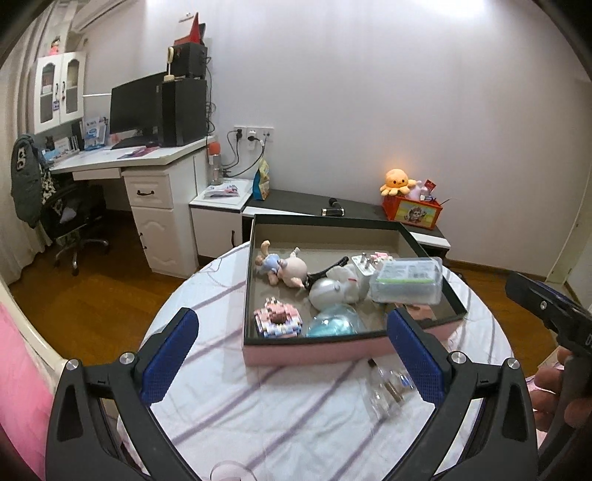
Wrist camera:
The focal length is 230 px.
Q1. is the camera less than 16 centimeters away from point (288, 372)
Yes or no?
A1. No

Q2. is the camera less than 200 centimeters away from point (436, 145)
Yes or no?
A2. Yes

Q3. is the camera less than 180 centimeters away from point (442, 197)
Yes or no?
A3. Yes

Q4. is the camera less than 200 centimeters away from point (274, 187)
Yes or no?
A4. Yes

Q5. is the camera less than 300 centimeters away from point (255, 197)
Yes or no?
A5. Yes

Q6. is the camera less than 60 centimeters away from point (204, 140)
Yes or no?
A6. No

